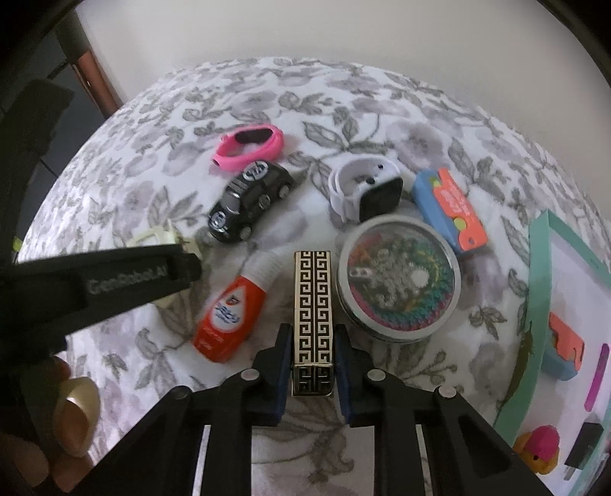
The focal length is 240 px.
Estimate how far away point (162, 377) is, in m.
0.130
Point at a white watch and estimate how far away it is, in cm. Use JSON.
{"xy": [366, 188], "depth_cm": 13.5}
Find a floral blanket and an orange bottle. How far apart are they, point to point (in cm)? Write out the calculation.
Floral blanket: pixel (145, 171), depth ≈ 21.3 cm
Orange bottle: pixel (230, 319), depth ≈ 12.4 cm
Difference across the image ≈ 21.0 cm
Depth difference = 21.3 - 12.4 = 8.9 cm
Total distance = √(difference across the image² + depth difference²) = √(21.0² + 8.9²) = 22.8 cm
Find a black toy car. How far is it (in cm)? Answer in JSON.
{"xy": [264, 183], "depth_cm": 15.4}
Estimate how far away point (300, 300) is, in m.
0.118
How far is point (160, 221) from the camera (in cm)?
18.0
